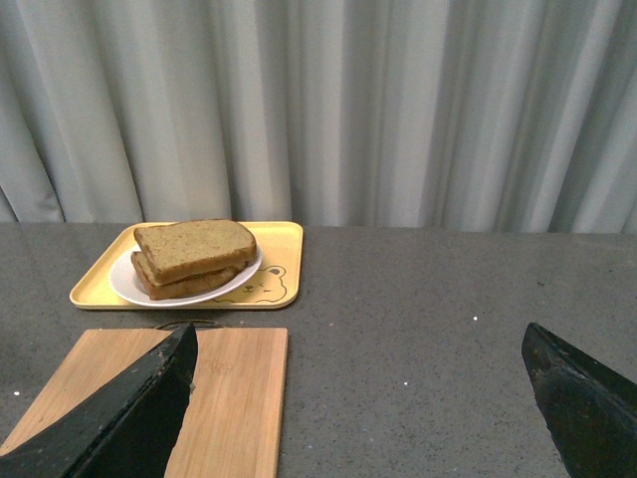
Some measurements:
From where the camera sits, does pixel [106, 220] lie nearer than pixel [316, 431]? No.
Tell me how far into the scene pixel [192, 344] sits, measured from the camera. I'd say 9.7 cm.
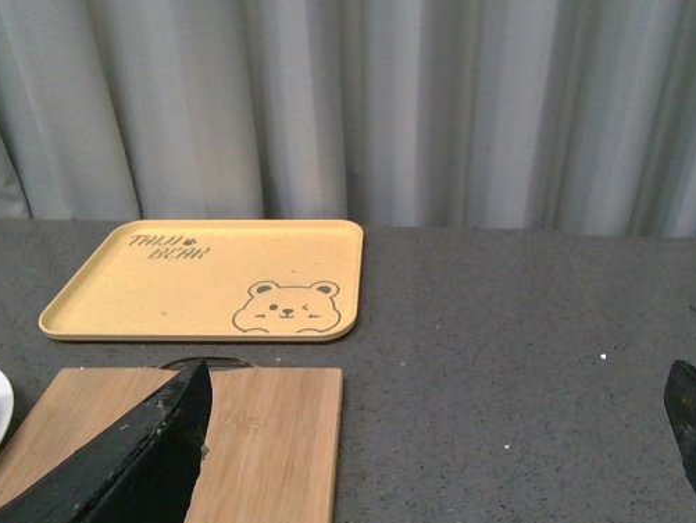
From where the camera sits, does pixel [428, 36] lie nearer than pixel [186, 404]? No.
Tell me how far into the scene pixel [431, 253] sits, measured from the camera. I'd say 66.4 cm.
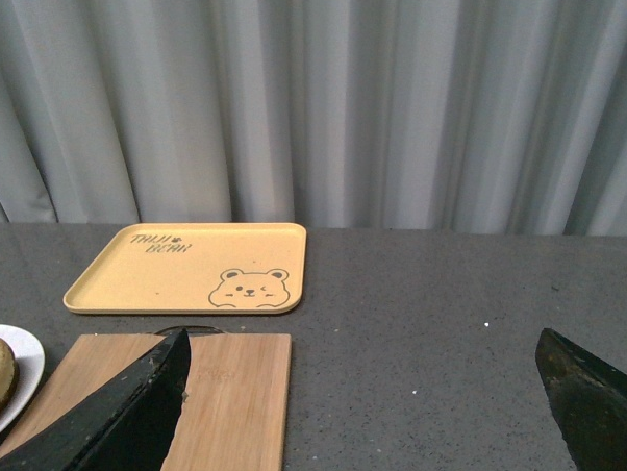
Tell me how far into the scene pixel [156, 79] sits, measured from the camera. I'd say 59.8 cm.
